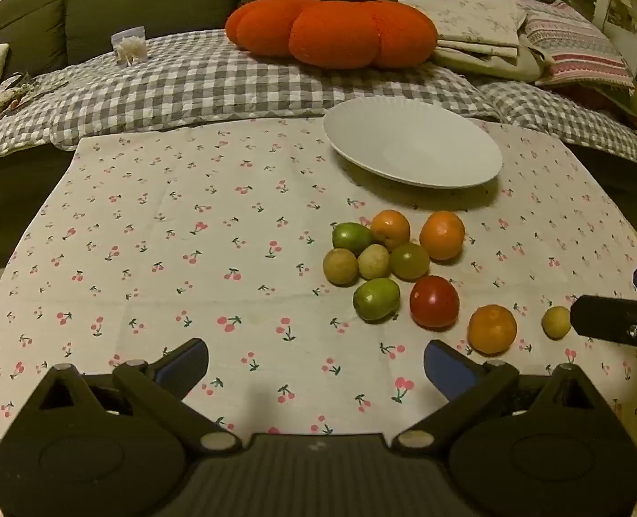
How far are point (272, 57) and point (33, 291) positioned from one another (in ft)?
1.532

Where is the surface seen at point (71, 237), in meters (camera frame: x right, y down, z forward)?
(-0.263, -0.023, 0.287)

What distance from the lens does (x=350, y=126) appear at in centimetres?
39.0

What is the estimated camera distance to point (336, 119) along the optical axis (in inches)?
15.10

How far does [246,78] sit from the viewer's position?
43.6 centimetres

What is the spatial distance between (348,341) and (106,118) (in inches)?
18.59

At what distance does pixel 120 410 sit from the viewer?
0.078 metres

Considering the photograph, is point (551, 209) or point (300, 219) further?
point (551, 209)

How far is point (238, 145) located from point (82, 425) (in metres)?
0.396

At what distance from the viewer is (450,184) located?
0.306 m

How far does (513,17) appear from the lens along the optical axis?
0.516m

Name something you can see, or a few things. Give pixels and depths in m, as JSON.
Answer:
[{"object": "empty white plate", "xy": [412, 142], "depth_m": 0.414}, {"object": "orange pumpkin cushion", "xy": [330, 27], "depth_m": 0.388}, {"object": "small yellow fruit", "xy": [556, 322], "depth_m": 0.221}, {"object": "checked blanket", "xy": [213, 81], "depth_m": 0.429}, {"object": "cherry-print tablecloth", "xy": [185, 230], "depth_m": 0.300}, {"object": "red tomato", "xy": [434, 301], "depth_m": 0.225}]

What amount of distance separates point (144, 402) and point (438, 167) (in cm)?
38.9

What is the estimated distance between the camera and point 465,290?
0.260m

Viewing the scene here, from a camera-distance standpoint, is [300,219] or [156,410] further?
[300,219]

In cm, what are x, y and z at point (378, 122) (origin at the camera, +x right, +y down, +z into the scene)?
(7.9, -17.9, 41.5)

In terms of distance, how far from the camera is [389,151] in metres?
0.395

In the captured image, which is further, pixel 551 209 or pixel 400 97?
pixel 400 97
